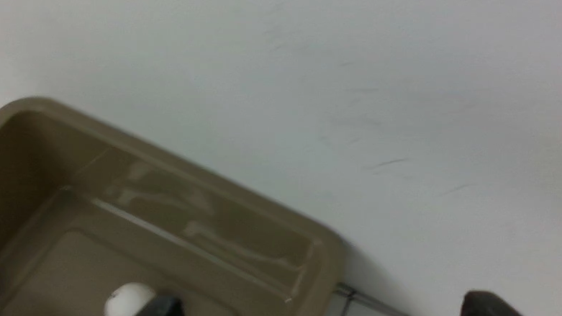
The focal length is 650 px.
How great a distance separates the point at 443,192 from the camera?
0.374 metres

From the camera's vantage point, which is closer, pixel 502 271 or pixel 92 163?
pixel 502 271

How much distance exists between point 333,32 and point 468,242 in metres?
0.167

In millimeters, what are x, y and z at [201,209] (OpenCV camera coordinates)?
(-61, 39, 500)

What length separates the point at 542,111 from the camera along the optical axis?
301mm

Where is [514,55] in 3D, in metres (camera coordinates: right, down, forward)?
(0.102, -0.045, 0.284)

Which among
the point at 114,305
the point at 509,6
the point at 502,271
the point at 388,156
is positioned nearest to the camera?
the point at 509,6

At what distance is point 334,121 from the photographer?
37.0 centimetres

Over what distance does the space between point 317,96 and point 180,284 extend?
207 mm

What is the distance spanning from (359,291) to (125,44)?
24.1 centimetres

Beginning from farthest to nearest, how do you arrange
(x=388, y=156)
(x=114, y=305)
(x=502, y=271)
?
(x=114, y=305)
(x=502, y=271)
(x=388, y=156)

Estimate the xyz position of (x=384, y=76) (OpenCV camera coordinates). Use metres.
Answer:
(0.052, -0.041, 0.327)

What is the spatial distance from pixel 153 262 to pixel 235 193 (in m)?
0.092

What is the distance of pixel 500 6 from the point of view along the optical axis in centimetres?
26.8

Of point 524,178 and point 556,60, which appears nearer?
point 556,60

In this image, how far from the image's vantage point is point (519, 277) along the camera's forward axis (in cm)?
40.5

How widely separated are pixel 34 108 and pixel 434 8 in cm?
30.8

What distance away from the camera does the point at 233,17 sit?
0.345 meters

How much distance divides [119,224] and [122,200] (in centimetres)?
2.0

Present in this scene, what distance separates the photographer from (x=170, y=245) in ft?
1.665

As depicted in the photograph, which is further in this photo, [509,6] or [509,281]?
[509,281]

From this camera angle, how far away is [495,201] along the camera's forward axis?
0.361 m

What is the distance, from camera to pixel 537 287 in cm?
40.6
